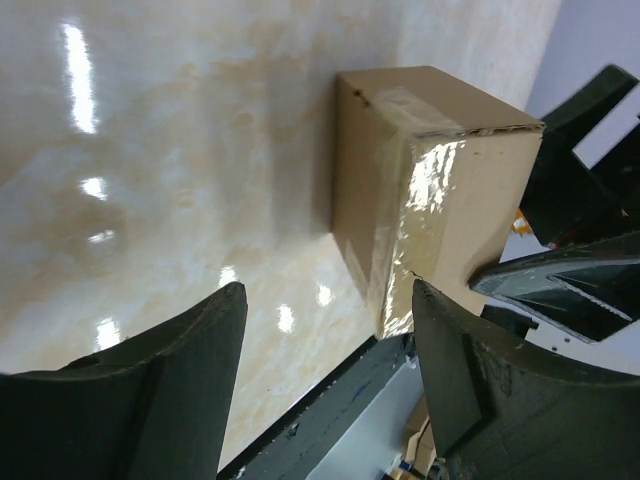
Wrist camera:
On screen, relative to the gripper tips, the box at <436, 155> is higher.
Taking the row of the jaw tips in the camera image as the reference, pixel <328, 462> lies below it.
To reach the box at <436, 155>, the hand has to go right.
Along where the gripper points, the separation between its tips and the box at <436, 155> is 4.0 centimeters.
